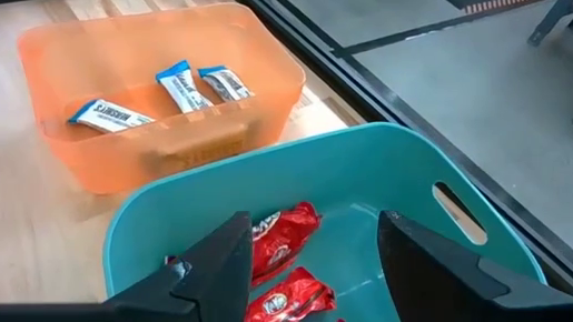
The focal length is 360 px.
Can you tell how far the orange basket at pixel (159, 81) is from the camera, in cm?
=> 32.8 cm.
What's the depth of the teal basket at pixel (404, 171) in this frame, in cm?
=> The depth is 25.8 cm.
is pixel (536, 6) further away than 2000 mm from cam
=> yes
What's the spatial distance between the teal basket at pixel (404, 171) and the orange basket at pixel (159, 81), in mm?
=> approx 223 mm
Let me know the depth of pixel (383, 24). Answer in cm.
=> 228.5 cm or so.
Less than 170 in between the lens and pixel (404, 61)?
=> yes
